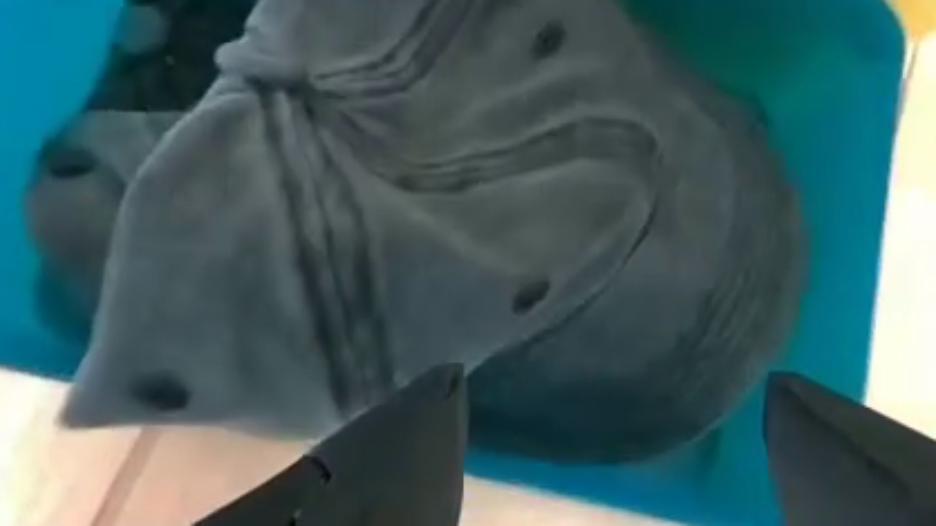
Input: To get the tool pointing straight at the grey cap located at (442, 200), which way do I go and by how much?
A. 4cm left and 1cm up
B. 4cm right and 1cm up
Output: A. 4cm left and 1cm up
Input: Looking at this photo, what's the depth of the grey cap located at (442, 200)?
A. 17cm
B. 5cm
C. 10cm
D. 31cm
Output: A. 17cm
